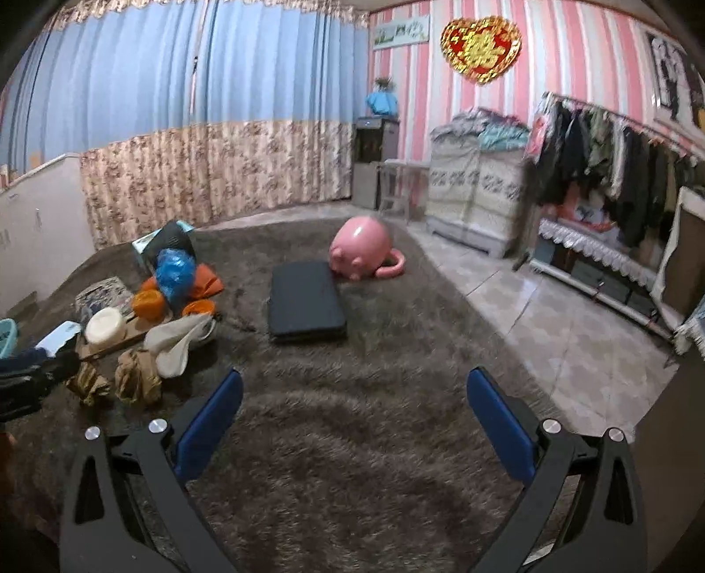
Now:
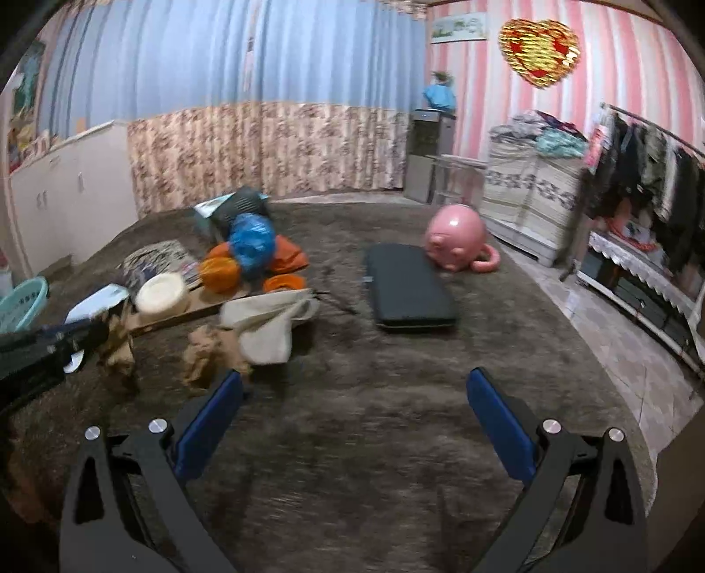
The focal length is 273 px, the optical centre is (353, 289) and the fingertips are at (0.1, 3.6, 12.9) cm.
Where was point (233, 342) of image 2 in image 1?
[149, 361]
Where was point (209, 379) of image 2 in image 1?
[133, 390]
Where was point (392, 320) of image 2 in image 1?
[280, 333]
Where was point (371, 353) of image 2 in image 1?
[261, 363]
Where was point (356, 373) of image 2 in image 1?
[246, 381]
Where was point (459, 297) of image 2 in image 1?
[357, 305]
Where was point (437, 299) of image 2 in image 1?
[327, 310]
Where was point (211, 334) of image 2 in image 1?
[133, 355]
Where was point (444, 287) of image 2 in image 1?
[342, 297]
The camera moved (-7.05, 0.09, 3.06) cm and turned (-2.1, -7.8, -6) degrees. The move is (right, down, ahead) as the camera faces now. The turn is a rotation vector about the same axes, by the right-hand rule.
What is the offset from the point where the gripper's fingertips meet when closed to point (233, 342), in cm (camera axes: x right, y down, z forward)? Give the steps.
In image 1: (149, 361)
Lens distortion: too large to triangulate
Depth by eye: about 16.5 cm
Right of the camera: about -7.9 cm
Down from the camera: about 3.4 cm
Offset = (right, down, depth) - fingertips = (-7.9, 3.4, 16.5) - (0.1, 3.6, 12.9) = (-8.0, -0.2, 3.6) cm
Would the fingertips close on that exact spot? no
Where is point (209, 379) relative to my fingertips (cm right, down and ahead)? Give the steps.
In image 1: (133, 390)
Lens distortion: too large to triangulate
Depth by eye: about 14.8 cm
Right of the camera: about -9.0 cm
Down from the camera: about 5.6 cm
Offset = (right, down, depth) - fingertips = (-9.0, 5.6, 14.8) - (0.1, 3.6, 12.9) = (-9.1, 2.0, 1.9) cm
Would the fingertips close on that exact spot? no
